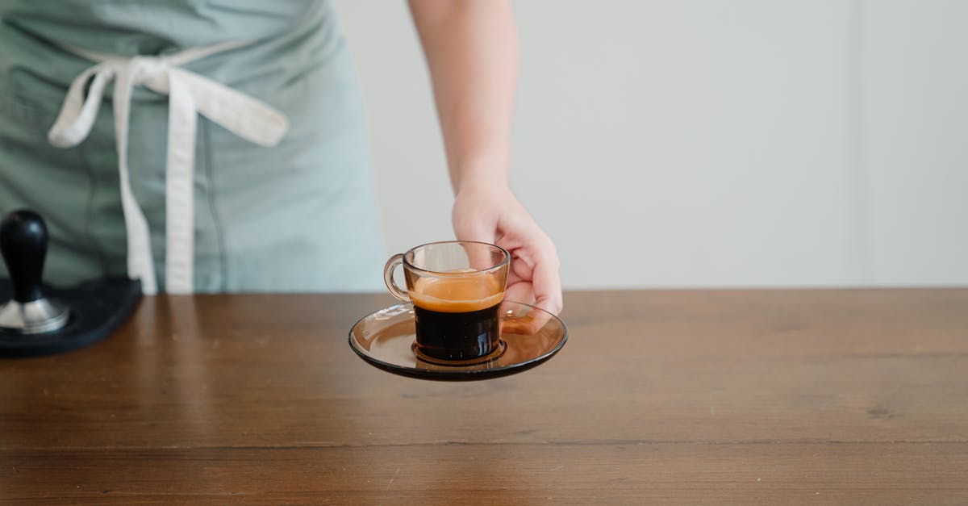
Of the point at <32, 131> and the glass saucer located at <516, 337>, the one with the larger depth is the point at <32, 131>.
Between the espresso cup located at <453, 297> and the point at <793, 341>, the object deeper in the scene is the point at <793, 341>.
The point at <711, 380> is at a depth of 83.1 cm.
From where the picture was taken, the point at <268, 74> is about 107.8 cm away.
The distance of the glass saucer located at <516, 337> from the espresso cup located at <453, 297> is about 5.4 cm.
